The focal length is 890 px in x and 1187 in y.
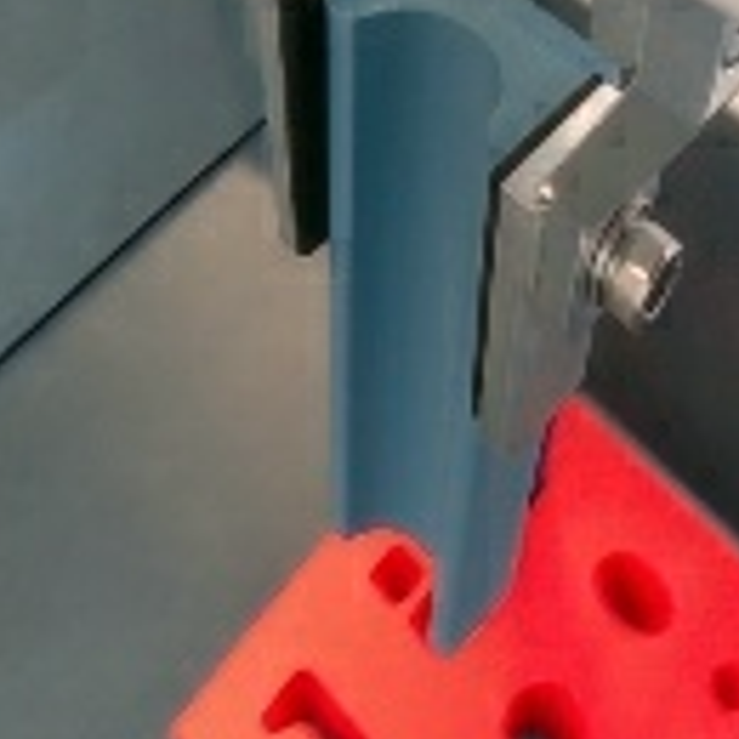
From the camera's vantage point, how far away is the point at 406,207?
0.151 meters

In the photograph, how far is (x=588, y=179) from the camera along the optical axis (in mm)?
114

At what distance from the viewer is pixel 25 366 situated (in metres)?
0.530

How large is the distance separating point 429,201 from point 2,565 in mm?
398

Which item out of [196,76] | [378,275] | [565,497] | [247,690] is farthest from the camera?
[196,76]

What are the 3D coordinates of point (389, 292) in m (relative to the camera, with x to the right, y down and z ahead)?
(0.004, -0.010, 0.161)

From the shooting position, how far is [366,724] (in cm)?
38.5

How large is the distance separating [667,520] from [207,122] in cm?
35.1

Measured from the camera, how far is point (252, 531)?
1.585ft

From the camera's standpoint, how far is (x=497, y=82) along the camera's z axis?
128mm

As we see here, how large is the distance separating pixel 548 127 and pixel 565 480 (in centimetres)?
33.4

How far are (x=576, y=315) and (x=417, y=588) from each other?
30.4 centimetres

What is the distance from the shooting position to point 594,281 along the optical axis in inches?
4.61

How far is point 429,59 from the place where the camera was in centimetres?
13.8

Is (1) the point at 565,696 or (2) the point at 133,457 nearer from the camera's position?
(1) the point at 565,696

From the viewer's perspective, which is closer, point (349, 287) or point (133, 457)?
point (349, 287)

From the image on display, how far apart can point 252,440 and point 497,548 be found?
34.0cm

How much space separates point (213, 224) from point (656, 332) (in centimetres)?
28.0

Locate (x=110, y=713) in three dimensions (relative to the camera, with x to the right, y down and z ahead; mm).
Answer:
(-130, 130, 438)

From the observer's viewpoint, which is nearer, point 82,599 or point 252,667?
point 252,667

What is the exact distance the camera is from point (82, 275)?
0.554 metres

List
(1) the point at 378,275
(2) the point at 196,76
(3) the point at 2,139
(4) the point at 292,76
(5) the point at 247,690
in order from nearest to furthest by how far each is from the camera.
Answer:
(4) the point at 292,76 → (1) the point at 378,275 → (5) the point at 247,690 → (3) the point at 2,139 → (2) the point at 196,76

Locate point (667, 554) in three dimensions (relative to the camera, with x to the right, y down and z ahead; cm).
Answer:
(14.4, 6.7, 42.3)
